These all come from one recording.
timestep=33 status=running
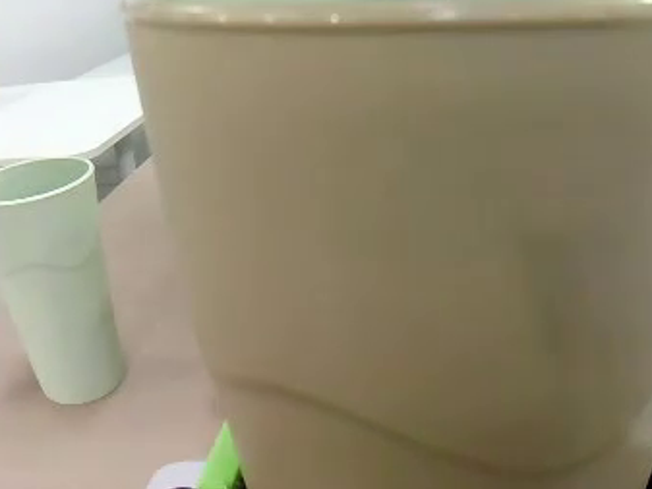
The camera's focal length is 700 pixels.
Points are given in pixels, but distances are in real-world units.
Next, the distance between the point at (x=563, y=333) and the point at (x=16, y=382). 52cm
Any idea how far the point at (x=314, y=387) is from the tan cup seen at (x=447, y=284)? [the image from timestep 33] 2cm
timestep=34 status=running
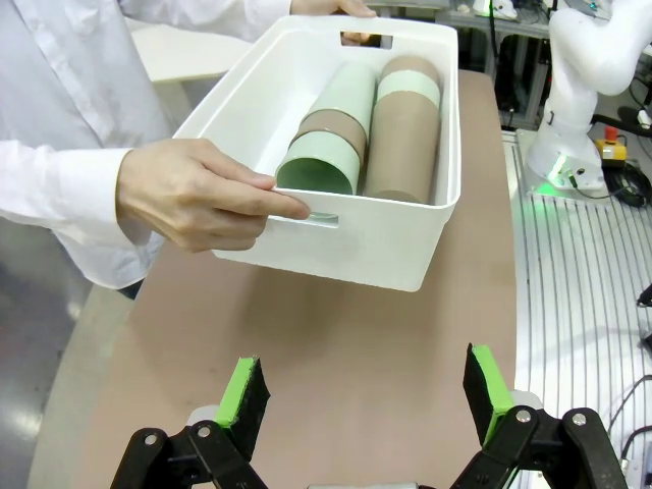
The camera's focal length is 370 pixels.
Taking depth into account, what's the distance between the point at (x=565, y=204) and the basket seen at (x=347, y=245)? 72cm
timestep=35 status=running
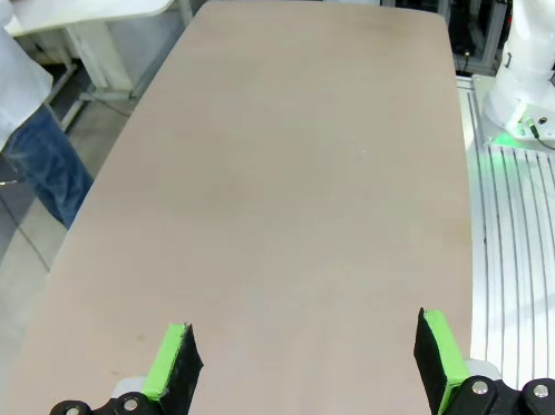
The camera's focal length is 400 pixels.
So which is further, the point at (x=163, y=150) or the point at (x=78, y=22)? the point at (x=78, y=22)
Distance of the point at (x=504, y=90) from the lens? 75cm
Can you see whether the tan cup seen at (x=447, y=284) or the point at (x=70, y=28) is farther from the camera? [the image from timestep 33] the point at (x=70, y=28)
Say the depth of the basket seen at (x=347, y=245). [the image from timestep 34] 30cm
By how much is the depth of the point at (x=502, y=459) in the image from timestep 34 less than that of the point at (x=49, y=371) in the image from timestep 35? 39cm
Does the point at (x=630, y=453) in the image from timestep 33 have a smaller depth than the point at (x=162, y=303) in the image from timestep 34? yes
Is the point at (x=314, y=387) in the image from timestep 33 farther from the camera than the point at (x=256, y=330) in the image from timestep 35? no
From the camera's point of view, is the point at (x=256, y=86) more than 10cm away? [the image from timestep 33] no
